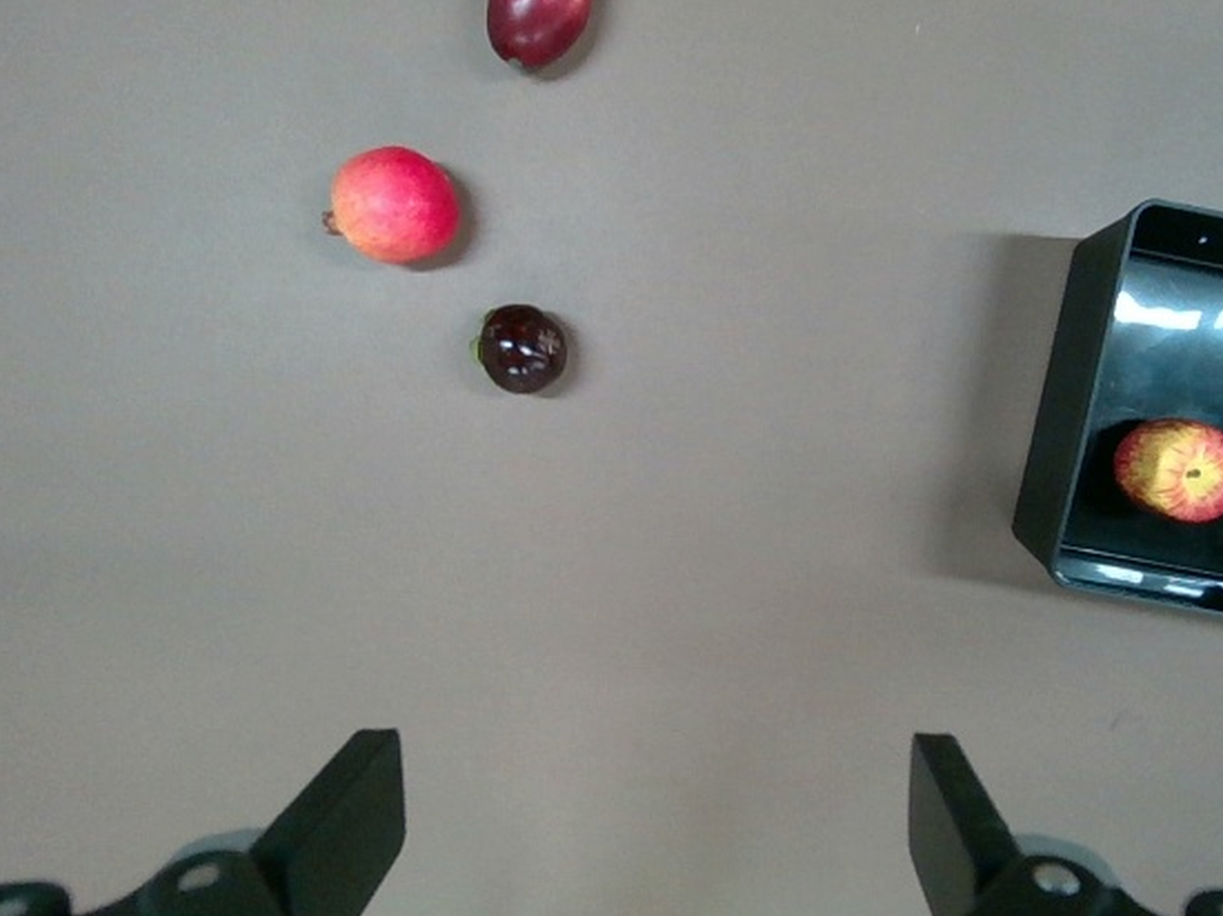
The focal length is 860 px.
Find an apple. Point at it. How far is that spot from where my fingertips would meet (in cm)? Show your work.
Where the fingertips would meet: pixel (655, 777), depth ≈ 16.4 cm
Apple: pixel (1179, 465), depth ≈ 56.3 cm
Ahead = object depth - fingertip depth = 56.3 - 16.4 = 39.9 cm
Right of the fingertips ≈ 31.9 cm
Down from the fingertips ≈ -5.3 cm
Distance = sqrt(ahead^2 + right^2 + down^2) = sqrt(39.9^2 + 31.9^2 + (-5.3)^2) = 51.4 cm
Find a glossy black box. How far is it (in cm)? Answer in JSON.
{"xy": [1179, 292], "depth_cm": 61.3}
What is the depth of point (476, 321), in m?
0.62
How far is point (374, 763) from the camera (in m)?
0.14
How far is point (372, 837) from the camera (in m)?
0.14
